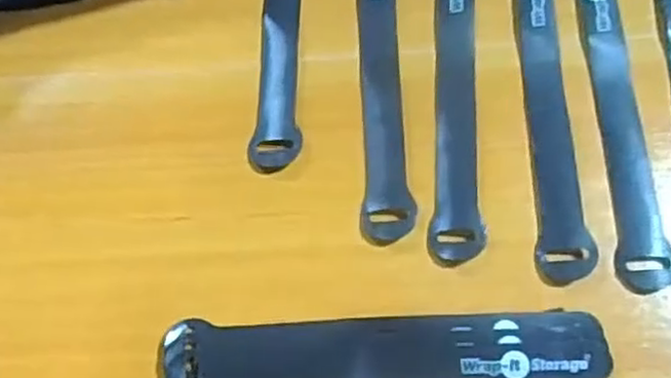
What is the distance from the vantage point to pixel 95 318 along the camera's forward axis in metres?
0.343

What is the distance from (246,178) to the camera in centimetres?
36.6

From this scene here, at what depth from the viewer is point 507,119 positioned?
0.374 metres

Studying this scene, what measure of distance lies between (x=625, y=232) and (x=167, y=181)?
9.06 inches

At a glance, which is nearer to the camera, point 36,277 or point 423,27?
point 36,277

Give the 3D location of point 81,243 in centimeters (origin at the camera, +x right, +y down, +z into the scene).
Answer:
(-12.9, 2.8, 35.6)

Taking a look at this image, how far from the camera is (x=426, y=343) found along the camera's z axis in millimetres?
336

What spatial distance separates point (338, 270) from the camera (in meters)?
0.349

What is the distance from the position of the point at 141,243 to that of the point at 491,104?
19.4 centimetres

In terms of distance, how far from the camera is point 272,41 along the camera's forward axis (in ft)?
1.295

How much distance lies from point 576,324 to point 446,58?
0.152 metres

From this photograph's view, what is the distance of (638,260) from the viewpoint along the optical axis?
1.148 ft

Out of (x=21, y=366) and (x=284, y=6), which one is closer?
(x=21, y=366)

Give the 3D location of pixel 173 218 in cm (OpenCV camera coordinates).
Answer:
(-8.3, 1.5, 36.1)

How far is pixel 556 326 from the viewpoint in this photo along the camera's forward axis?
33.5 cm

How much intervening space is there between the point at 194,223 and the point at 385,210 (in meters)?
0.097

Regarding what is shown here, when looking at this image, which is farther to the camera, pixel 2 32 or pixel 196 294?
pixel 2 32

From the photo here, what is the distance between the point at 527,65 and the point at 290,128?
0.429 ft

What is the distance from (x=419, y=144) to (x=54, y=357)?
8.18 inches

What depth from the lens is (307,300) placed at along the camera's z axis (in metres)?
0.345

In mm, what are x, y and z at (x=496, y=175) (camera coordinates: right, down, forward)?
(80, -7, 363)
